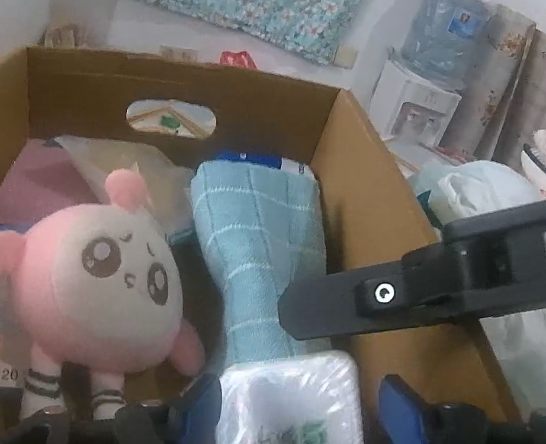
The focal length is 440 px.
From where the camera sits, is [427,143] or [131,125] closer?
[131,125]

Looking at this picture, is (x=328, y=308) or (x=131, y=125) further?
(x=131, y=125)

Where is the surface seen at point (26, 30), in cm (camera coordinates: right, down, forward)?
(-88.2, -71.4, 132.4)

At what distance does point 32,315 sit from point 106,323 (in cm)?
3.7

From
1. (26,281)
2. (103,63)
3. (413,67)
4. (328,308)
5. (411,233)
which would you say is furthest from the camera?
(413,67)

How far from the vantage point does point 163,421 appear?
99mm

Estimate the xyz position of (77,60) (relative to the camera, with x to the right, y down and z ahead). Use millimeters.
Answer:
(-165, -140, 335)

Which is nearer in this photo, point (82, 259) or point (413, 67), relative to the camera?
point (82, 259)

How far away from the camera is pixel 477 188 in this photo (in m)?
0.31

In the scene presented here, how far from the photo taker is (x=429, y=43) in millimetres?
1510

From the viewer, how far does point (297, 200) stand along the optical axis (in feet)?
0.96

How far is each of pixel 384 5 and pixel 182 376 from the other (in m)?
1.70

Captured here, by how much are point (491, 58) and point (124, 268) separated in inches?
69.88

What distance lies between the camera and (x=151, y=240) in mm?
222

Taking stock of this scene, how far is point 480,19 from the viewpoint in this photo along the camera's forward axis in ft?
4.68

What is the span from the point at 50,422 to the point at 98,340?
11.2 centimetres

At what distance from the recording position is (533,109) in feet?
5.42

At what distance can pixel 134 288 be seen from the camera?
0.20m

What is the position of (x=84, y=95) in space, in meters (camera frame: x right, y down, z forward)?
(-0.161, -0.112, 0.349)

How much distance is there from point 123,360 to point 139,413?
4.63 inches

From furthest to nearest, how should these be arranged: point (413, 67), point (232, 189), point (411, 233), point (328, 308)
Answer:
point (413, 67)
point (232, 189)
point (411, 233)
point (328, 308)

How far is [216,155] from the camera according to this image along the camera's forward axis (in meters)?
0.38

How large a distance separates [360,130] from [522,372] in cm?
20.0
